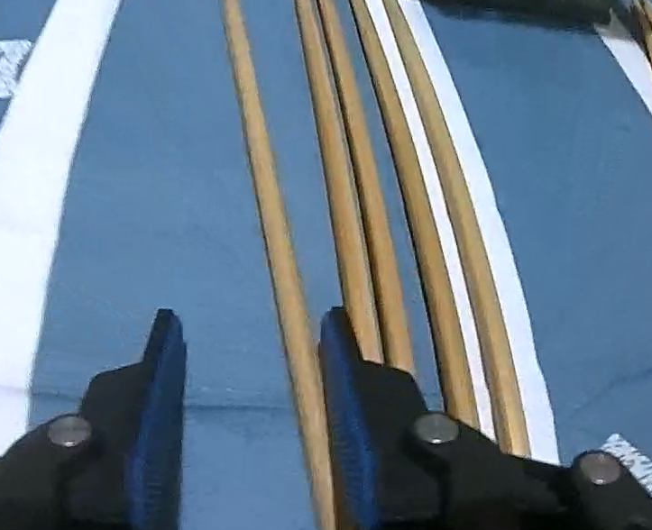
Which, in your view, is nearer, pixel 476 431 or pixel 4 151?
pixel 476 431

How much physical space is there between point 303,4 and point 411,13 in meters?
0.050

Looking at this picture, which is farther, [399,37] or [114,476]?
[399,37]

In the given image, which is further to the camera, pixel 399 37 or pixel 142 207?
pixel 399 37

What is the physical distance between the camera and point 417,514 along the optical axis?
7.2 centimetres

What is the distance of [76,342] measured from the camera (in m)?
0.124

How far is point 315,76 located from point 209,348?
0.334 ft

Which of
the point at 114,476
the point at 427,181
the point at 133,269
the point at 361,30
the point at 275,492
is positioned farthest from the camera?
the point at 361,30

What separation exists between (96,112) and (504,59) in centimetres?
16.2

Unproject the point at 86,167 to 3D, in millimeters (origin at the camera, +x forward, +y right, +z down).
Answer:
(150, -70, -28)

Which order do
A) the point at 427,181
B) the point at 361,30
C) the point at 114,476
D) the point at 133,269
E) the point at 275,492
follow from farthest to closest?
the point at 361,30 → the point at 427,181 → the point at 133,269 → the point at 275,492 → the point at 114,476

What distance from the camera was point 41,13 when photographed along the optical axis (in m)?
0.183

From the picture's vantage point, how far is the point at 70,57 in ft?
0.566

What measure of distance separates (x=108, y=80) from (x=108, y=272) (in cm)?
7.5

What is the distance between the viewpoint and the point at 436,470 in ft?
0.257

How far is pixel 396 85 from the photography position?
0.627 ft

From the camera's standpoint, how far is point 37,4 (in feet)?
0.611

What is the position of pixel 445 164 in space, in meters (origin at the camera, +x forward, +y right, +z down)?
(0.170, 0.038, -0.031)

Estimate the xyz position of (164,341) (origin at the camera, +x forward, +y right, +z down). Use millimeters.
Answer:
(109, -32, 16)

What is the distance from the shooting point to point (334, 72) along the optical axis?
189 mm

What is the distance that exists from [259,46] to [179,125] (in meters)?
0.050

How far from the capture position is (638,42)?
249 millimetres

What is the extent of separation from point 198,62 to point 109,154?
0.051 m
